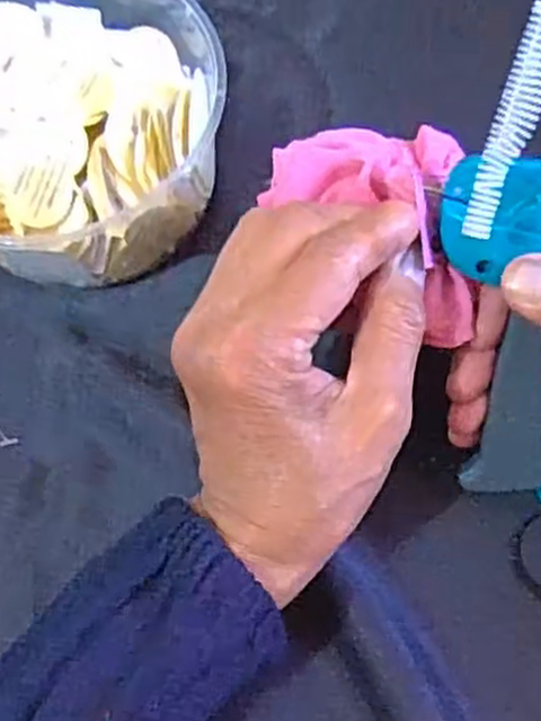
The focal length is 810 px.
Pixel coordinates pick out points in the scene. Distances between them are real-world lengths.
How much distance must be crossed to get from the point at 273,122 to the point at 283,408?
227mm

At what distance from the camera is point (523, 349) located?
11.26 inches

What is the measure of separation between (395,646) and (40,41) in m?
0.309

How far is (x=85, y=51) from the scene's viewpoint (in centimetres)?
40.7

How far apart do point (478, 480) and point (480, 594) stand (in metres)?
0.046

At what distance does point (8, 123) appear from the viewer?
0.395 metres

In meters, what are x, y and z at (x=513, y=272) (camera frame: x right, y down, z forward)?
(0.077, -0.027, 0.259)

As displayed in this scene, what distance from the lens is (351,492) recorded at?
25.5cm

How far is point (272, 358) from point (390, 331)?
0.042 m

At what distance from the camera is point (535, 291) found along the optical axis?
25.6 cm

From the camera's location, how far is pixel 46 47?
411 millimetres

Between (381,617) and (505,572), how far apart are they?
0.179ft

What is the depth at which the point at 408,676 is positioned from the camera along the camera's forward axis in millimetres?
292

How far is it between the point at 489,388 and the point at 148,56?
21.7 cm

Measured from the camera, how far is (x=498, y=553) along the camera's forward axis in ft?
1.031

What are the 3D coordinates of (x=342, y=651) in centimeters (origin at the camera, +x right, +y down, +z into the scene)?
(2.7, 11.2, 29.7)

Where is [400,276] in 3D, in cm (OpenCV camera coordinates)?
(4.3, -2.5, 26.8)

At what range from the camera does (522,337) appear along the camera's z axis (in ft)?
0.934
